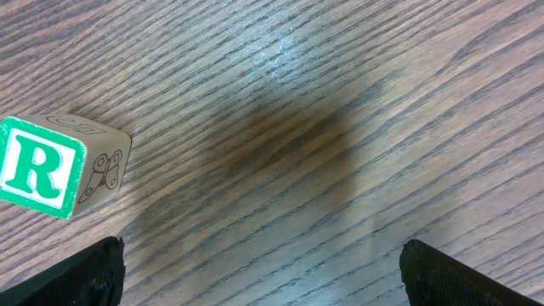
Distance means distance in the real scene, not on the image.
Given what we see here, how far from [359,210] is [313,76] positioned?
63 millimetres

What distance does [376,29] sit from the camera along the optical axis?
0.11 meters

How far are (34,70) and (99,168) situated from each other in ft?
0.19

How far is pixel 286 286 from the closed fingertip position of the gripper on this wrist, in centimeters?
4.6

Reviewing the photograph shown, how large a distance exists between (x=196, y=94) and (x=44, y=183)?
0.06 m

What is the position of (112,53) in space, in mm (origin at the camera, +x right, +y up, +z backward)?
(-66, 42, -115)

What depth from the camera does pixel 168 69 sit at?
0.12m

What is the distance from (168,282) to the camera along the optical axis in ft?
0.43

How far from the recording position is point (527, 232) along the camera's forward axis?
124 millimetres

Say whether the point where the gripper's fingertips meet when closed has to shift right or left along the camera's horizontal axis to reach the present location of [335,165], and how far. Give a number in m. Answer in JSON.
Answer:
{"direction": "right", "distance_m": 0.029}

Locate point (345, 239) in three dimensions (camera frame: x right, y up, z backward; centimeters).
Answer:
(3.5, -4.0, -12.6)

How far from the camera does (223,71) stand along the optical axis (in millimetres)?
116

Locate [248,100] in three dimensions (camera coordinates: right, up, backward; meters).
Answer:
(-0.009, 0.022, -0.117)

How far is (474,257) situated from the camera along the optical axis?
0.13 meters

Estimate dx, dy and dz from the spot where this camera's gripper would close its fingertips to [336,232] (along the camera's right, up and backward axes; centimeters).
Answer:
(3.1, -0.2, -3.1)

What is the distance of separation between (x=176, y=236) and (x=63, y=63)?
9.0 centimetres

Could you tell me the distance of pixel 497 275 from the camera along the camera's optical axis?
5.00 inches

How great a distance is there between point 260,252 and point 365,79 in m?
0.09

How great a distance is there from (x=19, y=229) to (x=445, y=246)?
0.20m

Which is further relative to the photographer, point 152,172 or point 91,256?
point 152,172

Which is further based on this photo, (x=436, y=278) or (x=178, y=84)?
(x=178, y=84)

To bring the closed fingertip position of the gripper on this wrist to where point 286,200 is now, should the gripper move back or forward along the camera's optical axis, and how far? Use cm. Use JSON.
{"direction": "forward", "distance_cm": 2.9}

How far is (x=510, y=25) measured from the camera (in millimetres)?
111

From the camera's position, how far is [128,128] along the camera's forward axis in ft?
0.39

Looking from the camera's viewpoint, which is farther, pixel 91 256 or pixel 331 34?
pixel 331 34
